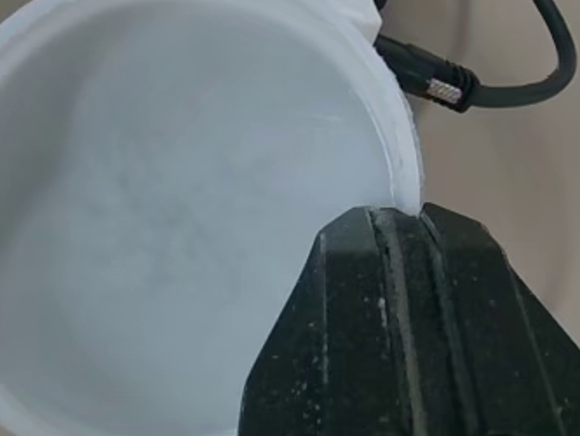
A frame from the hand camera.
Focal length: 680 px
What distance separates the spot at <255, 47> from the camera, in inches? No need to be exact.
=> 4 in.
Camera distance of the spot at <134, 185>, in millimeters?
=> 114 mm.
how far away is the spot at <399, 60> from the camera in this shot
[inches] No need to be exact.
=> 7 in.
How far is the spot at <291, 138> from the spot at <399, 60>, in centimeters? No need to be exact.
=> 8 cm.
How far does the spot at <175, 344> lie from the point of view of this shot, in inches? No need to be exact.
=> 4 in.
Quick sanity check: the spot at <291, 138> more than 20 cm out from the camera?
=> Nope.
